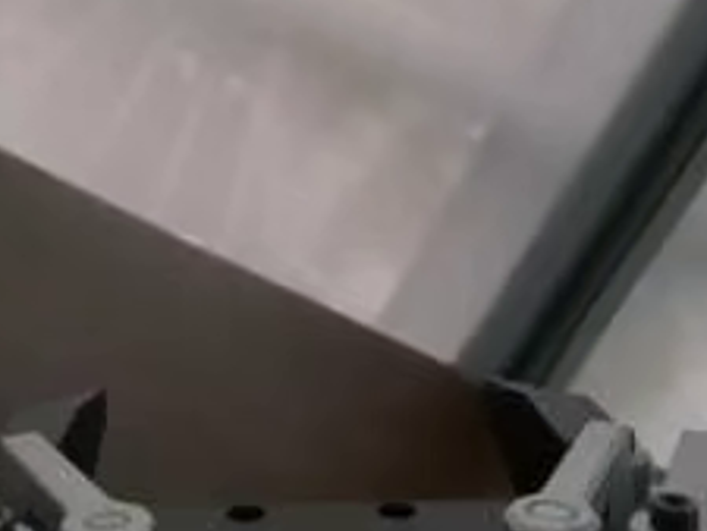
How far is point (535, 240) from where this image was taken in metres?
0.867

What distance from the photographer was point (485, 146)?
0.832 m

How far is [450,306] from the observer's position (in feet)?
2.918

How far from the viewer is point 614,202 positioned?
2.800 ft

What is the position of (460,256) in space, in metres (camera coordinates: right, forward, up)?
(0.086, 0.871, 0.009)

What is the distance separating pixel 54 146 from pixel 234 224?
0.523 ft

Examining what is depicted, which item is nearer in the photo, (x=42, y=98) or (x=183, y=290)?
(x=183, y=290)

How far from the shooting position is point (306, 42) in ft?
2.602

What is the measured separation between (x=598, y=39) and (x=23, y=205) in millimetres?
451

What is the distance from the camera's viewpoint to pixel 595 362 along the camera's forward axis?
92.5 cm

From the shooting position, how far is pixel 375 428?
23.90 inches

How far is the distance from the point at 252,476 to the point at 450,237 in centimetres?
38.8

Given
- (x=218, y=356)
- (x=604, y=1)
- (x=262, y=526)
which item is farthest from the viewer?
(x=604, y=1)

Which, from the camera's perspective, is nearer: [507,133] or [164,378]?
[164,378]

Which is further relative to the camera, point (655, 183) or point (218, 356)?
point (655, 183)

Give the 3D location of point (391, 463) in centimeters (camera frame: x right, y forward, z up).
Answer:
(1.9, 58.5, -10.7)

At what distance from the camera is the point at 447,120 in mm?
824

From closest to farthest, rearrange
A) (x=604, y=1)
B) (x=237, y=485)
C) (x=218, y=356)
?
(x=237, y=485), (x=218, y=356), (x=604, y=1)

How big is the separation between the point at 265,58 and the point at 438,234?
0.668 feet

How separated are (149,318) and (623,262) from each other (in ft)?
1.447

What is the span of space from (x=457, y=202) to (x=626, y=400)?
9.47 inches

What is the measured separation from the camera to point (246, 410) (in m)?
0.561

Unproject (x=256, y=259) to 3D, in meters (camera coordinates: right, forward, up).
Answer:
(-0.083, 0.864, 0.006)
